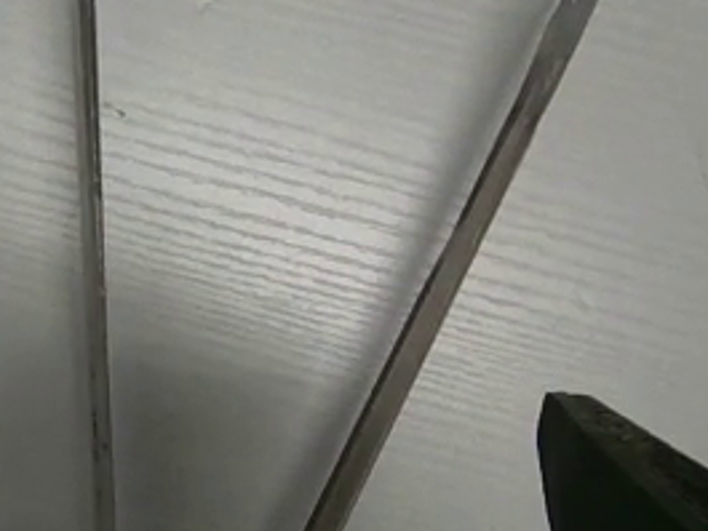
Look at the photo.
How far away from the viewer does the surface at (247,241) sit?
24.6 cm
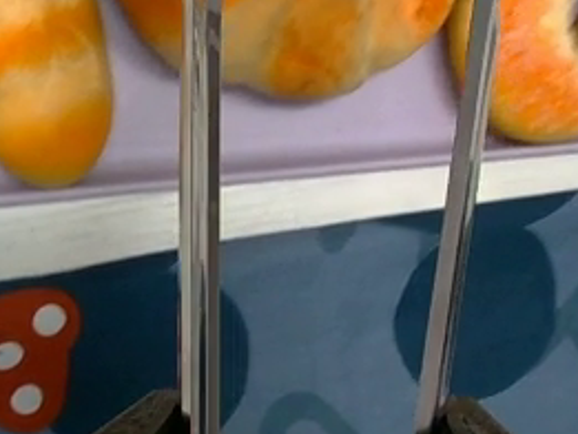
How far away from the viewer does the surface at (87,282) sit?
27.5 cm
